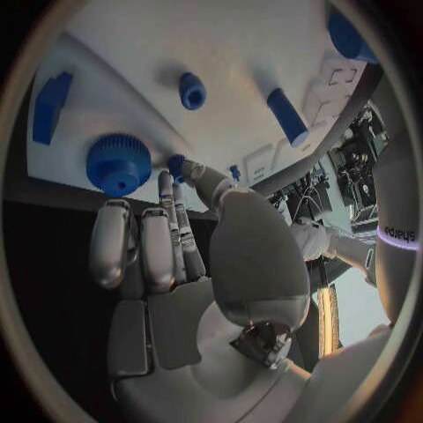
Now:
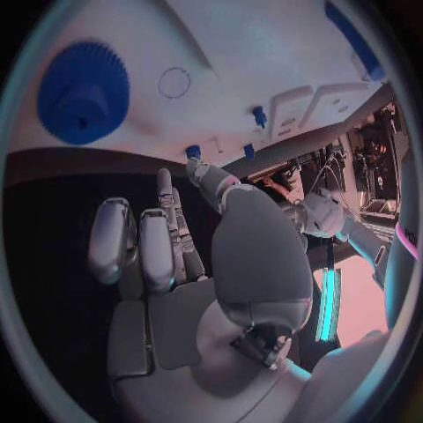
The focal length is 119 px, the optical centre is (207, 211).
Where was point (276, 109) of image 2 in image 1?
[247, 166]
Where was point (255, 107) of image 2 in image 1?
[231, 166]
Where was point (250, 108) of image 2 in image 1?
[228, 167]
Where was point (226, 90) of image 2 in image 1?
[208, 162]
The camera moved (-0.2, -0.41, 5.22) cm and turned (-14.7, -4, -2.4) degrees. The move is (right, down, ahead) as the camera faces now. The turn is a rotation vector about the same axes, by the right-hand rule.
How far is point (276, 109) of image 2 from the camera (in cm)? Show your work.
In image 1: (247, 166)
Lens distortion: too large to triangulate
Depth: about 11.4 cm
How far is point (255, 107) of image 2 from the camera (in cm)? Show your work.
In image 1: (231, 166)
Lens distortion: too large to triangulate
Depth: about 11.8 cm
